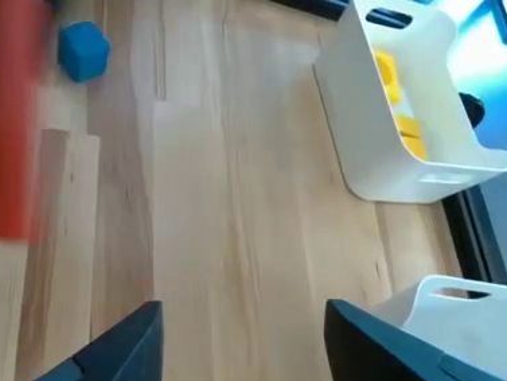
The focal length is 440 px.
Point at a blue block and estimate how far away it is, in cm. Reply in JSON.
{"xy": [84, 45], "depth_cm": 34.2}
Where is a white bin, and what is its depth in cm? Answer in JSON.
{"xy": [389, 175], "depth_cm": 38.9}
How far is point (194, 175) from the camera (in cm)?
37.1
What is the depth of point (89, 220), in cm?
32.2
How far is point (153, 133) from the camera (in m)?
0.371
